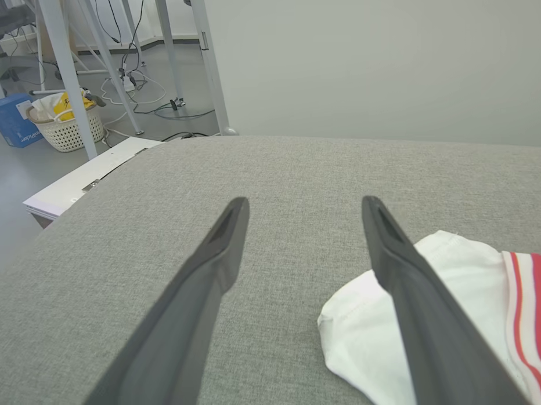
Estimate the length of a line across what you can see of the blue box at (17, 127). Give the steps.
Physical size ~ 21.2 cm
Edge pixels: (5, 97), (25, 146)
Size in pixels = sqrt((25 - 5)**2 + (146 - 97)**2) = 53 px
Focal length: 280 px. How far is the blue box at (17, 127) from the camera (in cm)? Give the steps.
Depth = focal length * physical size / size in pixels = 280 * 21.2 / 53 = 112.0 cm
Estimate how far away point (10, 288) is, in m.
0.224
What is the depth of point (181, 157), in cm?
36.9
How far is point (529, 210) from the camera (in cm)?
24.1
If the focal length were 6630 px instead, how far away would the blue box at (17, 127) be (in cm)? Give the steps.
Depth = focal length * physical size / size in pixels = 6630 * 21.2 / 53 = 2652.0 cm
